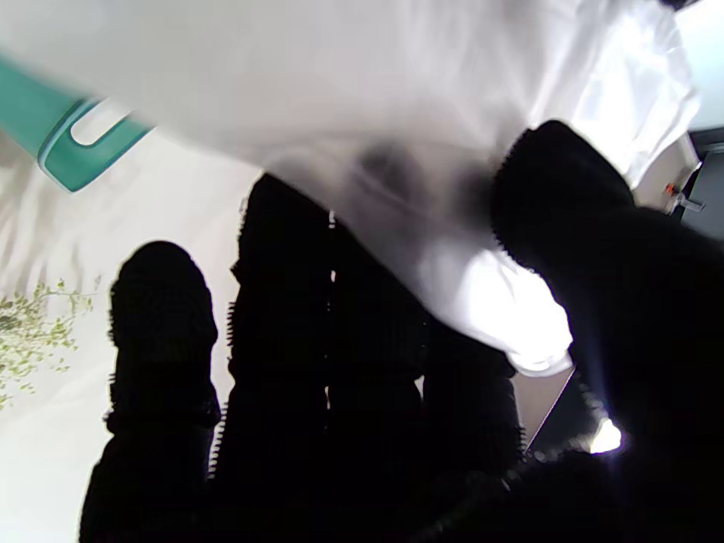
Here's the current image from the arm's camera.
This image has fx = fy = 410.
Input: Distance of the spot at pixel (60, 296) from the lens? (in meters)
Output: 0.546 meters
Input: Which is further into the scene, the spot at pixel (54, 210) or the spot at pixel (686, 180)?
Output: the spot at pixel (686, 180)
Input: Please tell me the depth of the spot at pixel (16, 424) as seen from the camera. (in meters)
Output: 0.540 meters
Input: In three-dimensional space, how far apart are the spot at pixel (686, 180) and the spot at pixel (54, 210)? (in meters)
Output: 1.475 meters
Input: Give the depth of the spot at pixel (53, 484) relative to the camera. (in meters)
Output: 0.565 meters
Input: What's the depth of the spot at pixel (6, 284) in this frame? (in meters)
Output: 0.513 meters
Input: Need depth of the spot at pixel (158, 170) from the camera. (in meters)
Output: 0.585 meters
